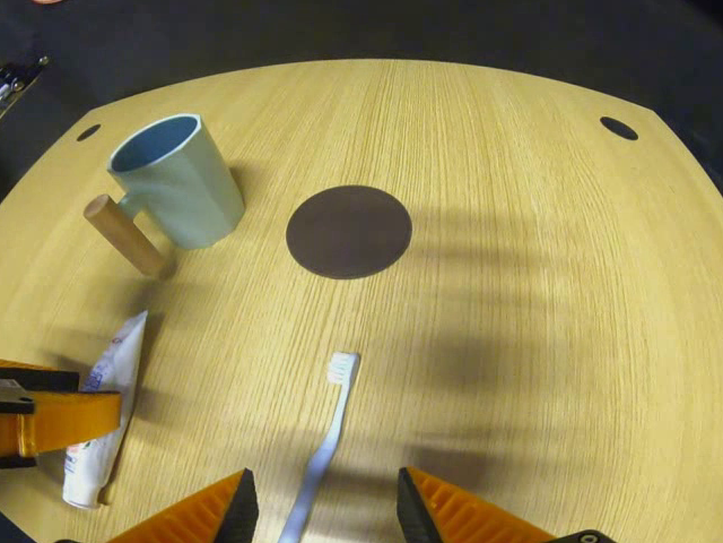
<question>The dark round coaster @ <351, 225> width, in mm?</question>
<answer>Roughly 88 millimeters.</answer>
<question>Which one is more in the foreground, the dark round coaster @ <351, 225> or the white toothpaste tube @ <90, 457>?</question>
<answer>The white toothpaste tube is the nearer one.</answer>
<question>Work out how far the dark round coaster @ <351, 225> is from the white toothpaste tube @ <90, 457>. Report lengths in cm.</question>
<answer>25.1 centimeters</answer>
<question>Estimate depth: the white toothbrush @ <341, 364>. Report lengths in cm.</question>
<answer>Depth: 20.4 centimeters.</answer>
